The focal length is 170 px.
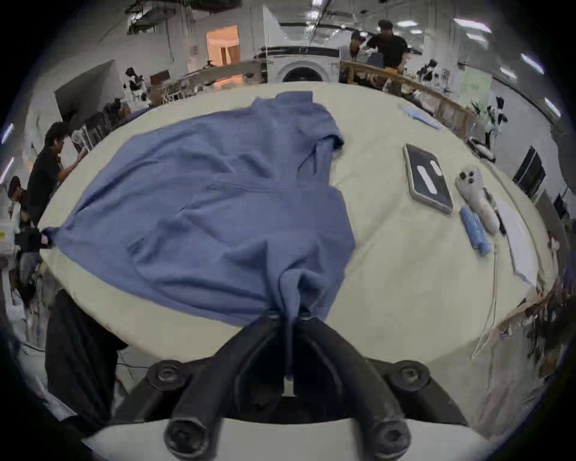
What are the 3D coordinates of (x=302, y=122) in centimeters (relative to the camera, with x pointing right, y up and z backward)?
(2.7, 20.6, -28.2)

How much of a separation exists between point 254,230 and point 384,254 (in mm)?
147

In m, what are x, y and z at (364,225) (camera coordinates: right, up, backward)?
(0.079, 0.005, -0.165)

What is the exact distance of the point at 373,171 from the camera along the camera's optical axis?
0.696 ft

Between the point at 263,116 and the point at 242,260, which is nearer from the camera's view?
the point at 242,260

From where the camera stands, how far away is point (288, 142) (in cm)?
27.6

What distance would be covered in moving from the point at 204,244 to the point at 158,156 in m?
0.292

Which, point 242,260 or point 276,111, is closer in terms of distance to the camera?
point 242,260

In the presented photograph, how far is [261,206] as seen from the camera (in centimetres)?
22.9

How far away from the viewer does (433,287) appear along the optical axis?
12.3 centimetres

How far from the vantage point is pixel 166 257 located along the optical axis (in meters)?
0.191

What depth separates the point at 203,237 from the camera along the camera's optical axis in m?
0.206

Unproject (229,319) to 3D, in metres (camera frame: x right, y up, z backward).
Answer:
(-0.063, -0.096, -0.161)

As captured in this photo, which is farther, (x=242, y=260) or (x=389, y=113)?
(x=389, y=113)

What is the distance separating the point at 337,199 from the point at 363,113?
357 millimetres

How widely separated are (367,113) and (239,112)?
1.095 ft

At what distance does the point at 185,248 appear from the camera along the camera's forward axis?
199 mm

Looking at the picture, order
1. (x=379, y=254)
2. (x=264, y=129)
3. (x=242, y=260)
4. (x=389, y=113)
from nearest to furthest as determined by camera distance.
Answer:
(x=379, y=254) < (x=242, y=260) < (x=264, y=129) < (x=389, y=113)

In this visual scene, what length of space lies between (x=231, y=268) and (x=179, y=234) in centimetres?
10.3

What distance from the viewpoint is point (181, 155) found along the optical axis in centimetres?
30.7

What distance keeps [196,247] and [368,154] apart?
0.286m

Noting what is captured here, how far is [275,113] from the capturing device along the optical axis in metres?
0.310

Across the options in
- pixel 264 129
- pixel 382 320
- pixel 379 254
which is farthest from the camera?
pixel 264 129
